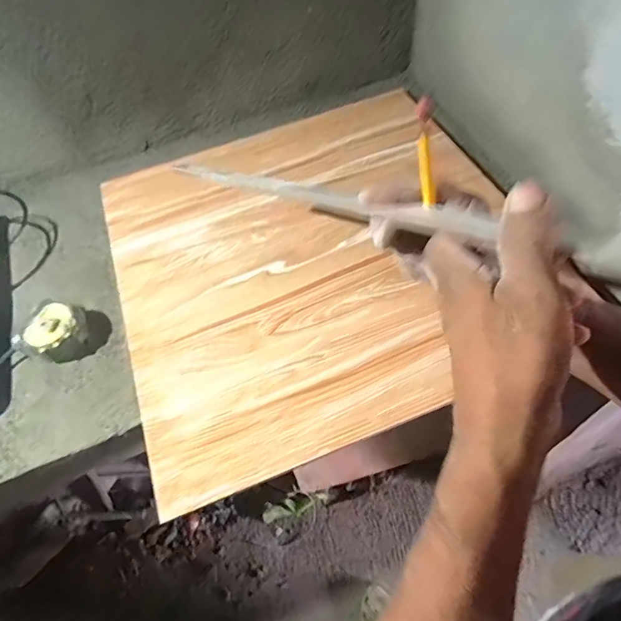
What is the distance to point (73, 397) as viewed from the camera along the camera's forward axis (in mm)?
604

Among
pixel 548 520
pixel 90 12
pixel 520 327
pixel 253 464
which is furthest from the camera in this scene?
pixel 548 520

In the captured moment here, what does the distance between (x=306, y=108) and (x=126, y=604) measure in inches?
54.94

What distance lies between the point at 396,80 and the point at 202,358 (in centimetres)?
73.2

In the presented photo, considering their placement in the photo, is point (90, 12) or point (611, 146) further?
point (90, 12)

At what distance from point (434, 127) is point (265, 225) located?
37.8 cm

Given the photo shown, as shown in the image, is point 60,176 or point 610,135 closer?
point 610,135

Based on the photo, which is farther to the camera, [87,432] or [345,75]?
[345,75]

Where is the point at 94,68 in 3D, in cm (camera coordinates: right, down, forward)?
(-36.1, -40.4, 74.9)

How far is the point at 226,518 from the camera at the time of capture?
136.2cm

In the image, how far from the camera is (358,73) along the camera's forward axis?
92.2 centimetres

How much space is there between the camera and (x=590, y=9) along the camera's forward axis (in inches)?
20.20

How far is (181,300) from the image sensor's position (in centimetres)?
65.4

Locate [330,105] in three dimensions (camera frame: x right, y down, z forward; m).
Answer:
(0.043, -0.432, 0.945)

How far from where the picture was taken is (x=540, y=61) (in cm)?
61.4

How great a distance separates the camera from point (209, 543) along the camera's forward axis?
133.0 centimetres

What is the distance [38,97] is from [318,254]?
21.31 inches

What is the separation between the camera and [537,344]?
0.21 metres

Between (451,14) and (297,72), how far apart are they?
0.29 meters

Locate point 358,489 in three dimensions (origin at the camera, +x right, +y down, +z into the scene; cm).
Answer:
(14.5, 54.2, 135.9)

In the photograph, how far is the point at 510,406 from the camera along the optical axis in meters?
0.21

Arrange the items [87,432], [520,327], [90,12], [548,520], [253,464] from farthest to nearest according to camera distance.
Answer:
[548,520]
[90,12]
[87,432]
[253,464]
[520,327]

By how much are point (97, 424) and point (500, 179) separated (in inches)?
28.37
